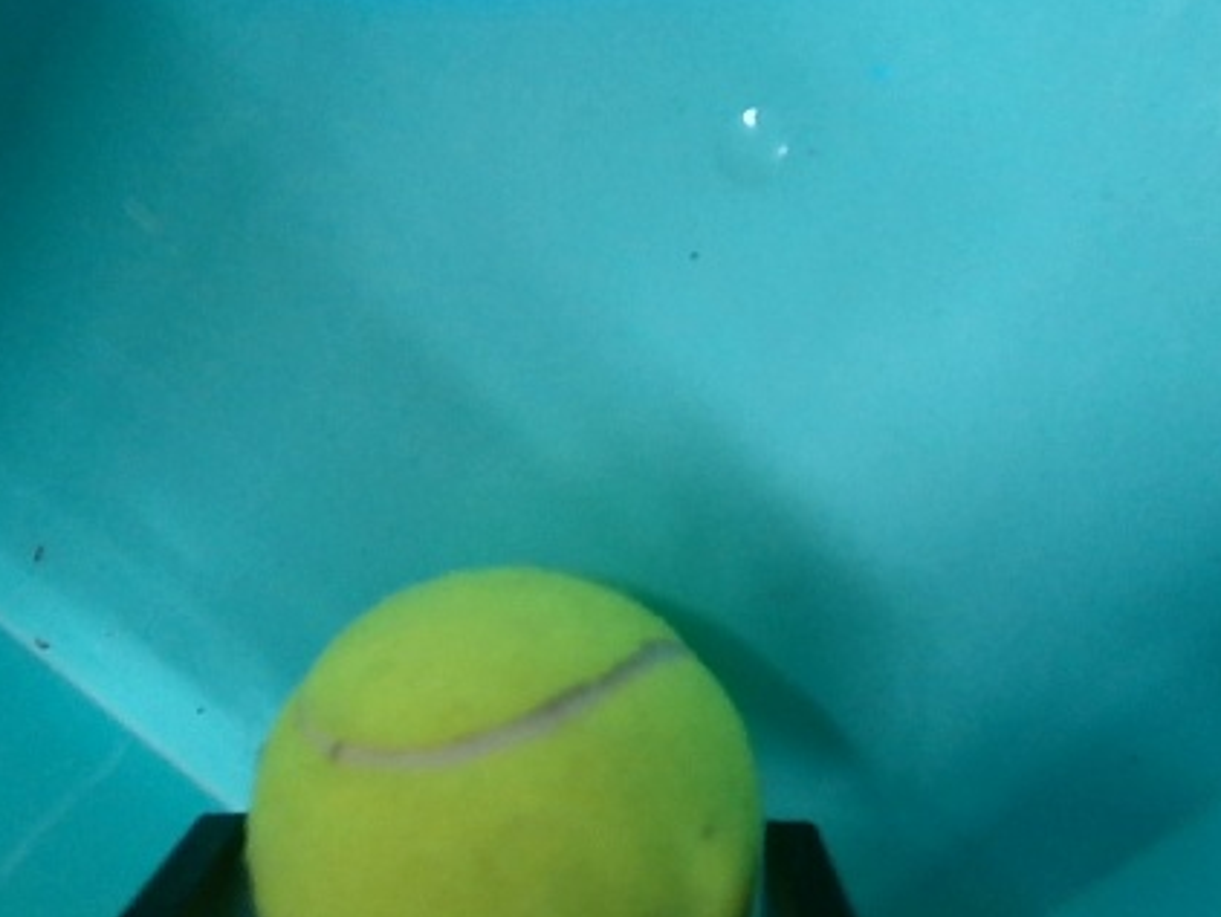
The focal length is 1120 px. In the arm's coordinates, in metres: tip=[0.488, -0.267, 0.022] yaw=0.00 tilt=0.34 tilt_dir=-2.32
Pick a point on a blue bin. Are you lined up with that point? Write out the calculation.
Blue bin: at (881, 215)
Spot straight below the gripper: (514, 866)
Offset right in the picture ≈ 0.045 m
Offset up in the picture ≈ 0.092 m
Picture right, in the arm's axes = (cos(yaw), sin(yaw)) = (cos(0.00), sin(0.00)) = (1.000, 0.000)
Picture up, in the arm's axes = (-sin(yaw), cos(yaw)) = (0.000, 1.000)
Move = offset right * picture right + offset up * picture up = 0.045 * (1.000, 0.000) + 0.092 * (0.000, 1.000) = (0.045, 0.092) m
Goal = tip + move = (0.488, -0.267) + (0.045, 0.092) = (0.533, -0.175) m
Length of the move = sqrt(0.045^2 + 0.092^2) = 0.102 m
Lined up (within 0.02 m)? 0.102 >= 0.02, so no
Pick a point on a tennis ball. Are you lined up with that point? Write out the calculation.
Tennis ball: at (507, 808)
Spot straight below the gripper: (514, 866)
Offset right in the picture ≈ 0.008 m
Offset up in the picture ≈ 0.030 m
Picture right, in the arm's axes = (cos(yaw), sin(yaw)) = (cos(0.00), sin(0.00)) = (1.000, 0.000)
Picture up, in the arm's axes = (-sin(yaw), cos(yaw)) = (0.000, 1.000)
Move = offset right * picture right + offset up * picture up = 0.008 * (1.000, 0.000) + 0.030 * (0.000, 1.000) = (0.008, 0.030) m
Goal = tip + move = (0.488, -0.267) + (0.008, 0.030) = (0.496, -0.237) m
Length of the move = sqrt(0.008^2 + 0.030^2) = 0.031 m
Lined up (within 0.02 m)? 0.031 >= 0.02, so no
